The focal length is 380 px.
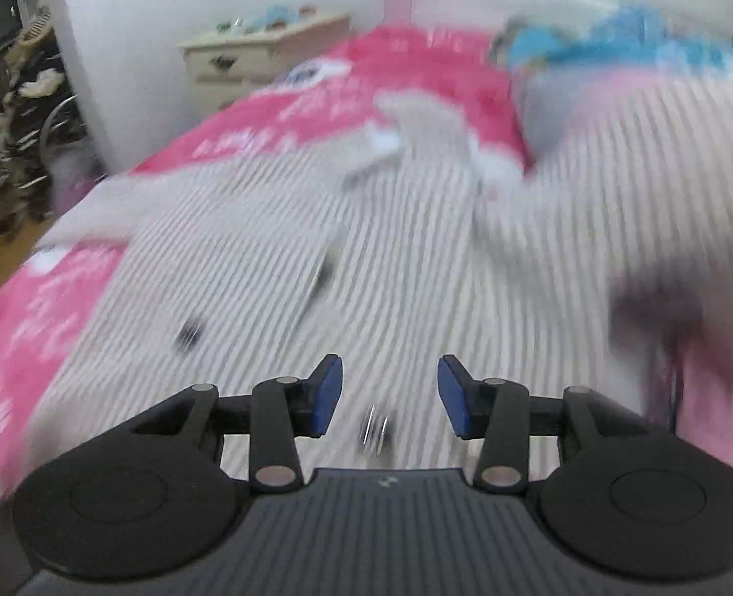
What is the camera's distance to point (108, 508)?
4.4 centimetres

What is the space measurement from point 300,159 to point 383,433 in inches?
15.58

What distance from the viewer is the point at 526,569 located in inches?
1.49

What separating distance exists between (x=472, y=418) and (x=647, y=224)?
234 millimetres

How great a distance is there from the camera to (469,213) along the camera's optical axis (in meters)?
0.40

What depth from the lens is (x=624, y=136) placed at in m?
0.26

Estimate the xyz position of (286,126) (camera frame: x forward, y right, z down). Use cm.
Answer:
(62.9, -14.6, -30.6)

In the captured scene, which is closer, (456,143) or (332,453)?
(332,453)

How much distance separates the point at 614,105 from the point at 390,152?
0.30 m

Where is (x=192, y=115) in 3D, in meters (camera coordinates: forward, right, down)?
(1.392, -0.756, -0.769)

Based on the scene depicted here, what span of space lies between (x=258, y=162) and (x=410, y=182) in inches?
9.12

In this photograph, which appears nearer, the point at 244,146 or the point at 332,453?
the point at 332,453

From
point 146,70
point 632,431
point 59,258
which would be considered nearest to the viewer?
point 632,431

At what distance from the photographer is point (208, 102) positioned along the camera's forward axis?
1275 mm

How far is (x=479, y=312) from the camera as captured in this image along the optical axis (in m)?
0.33

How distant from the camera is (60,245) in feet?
1.58

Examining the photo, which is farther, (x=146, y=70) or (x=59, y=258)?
(x=146, y=70)

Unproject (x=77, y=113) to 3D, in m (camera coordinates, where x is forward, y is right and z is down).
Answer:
(1.210, -1.318, -0.801)

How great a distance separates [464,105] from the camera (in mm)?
632

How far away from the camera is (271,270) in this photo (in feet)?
1.32

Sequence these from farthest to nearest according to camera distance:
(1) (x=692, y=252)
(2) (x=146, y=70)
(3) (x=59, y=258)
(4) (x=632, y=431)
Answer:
(2) (x=146, y=70) → (3) (x=59, y=258) → (1) (x=692, y=252) → (4) (x=632, y=431)

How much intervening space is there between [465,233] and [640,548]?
37.0 cm

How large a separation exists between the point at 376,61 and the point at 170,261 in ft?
2.30
